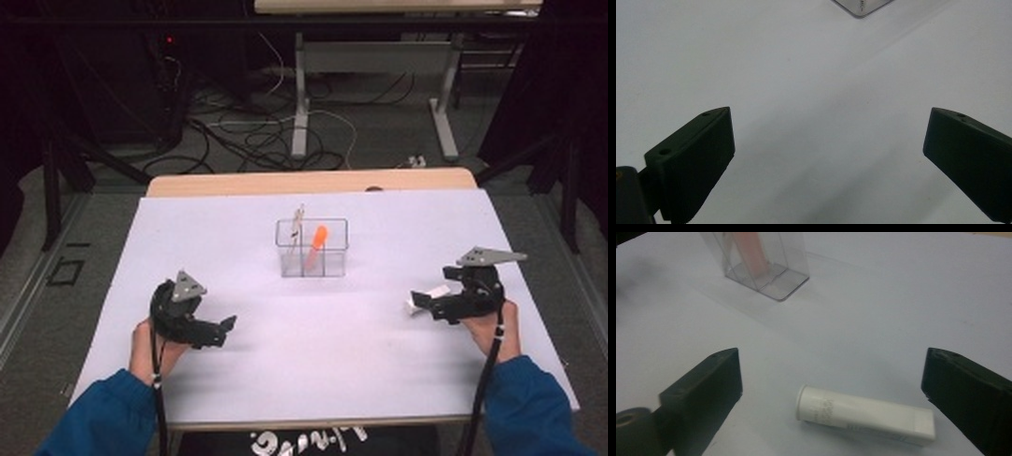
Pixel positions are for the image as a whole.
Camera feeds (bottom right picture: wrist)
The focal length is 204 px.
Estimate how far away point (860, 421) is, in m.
0.13
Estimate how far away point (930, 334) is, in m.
0.18
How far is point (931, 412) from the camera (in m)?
0.13
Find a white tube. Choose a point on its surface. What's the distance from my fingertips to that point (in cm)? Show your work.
Where the fingertips would meet: at (829, 355), depth ≈ 11.2 cm
White tube: at (865, 415), depth ≈ 12.9 cm
Forward = object depth - fingertip depth = 12.9 - 11.2 = 1.7 cm
Right of the fingertips ≈ 2.4 cm
Down from the fingertips ≈ 3.9 cm
Distance = √(forward² + right² + down²) = √(1.7² + 2.4² + 3.9²) = 4.9 cm
